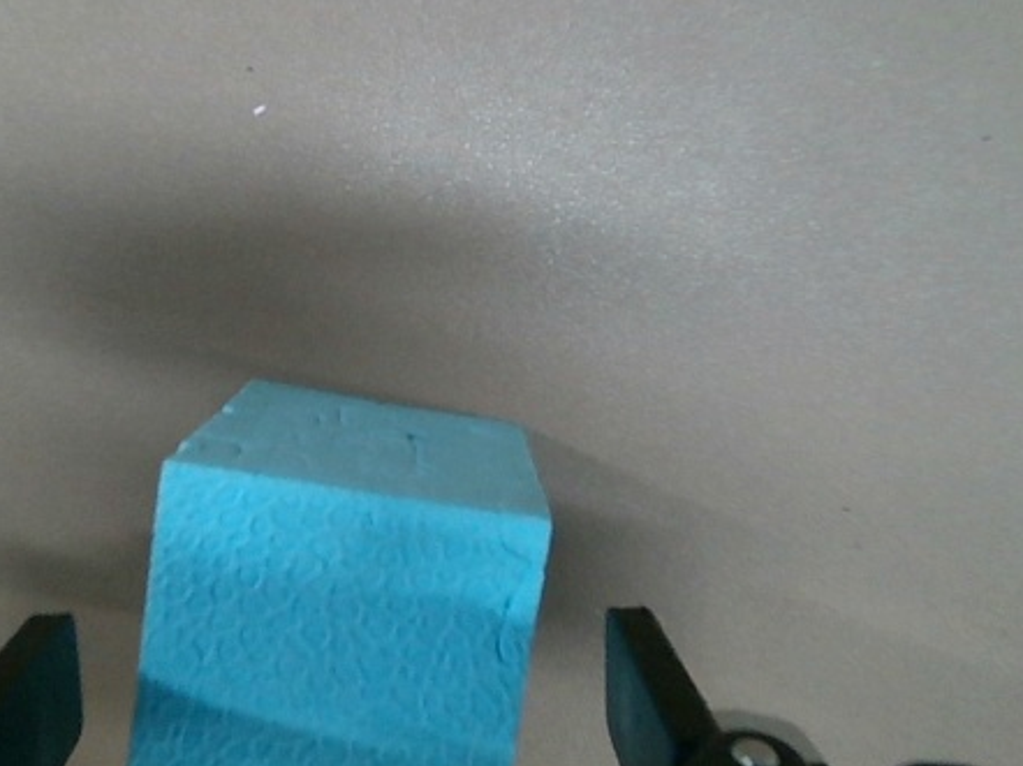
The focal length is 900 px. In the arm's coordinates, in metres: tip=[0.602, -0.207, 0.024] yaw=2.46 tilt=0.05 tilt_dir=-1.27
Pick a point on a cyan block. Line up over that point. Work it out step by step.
Cyan block: at (339, 642)
Going straight down, the gripper lands at: (344, 621)
Error right in the picture: about 0.003 m
Error up in the picture: about 0.014 m (measured in the arm's xy plane; from this camera angle, the point appears below the landing spot)
Picture right, in the arm's axes = (cos(yaw), sin(yaw)) = (cos(2.46), sin(2.46)) = (-0.777, 0.630)
Picture up, in the arm's axes = (-sin(yaw), cos(yaw)) = (-0.630, -0.777)
Move = error right * picture right + error up * picture up = 0.003 * (-0.777, 0.630) + 0.014 * (-0.630, -0.777) = (-0.011, -0.009) m
Target = tip + move = (0.602, -0.207) + (-0.011, -0.009) = (0.591, -0.216) m
Length of the move = sqrt((-0.011)^2 + (-0.009)^2) = 0.014 m
Already lined up (within 0.02 m)? 0.014 < 0.02, so yes
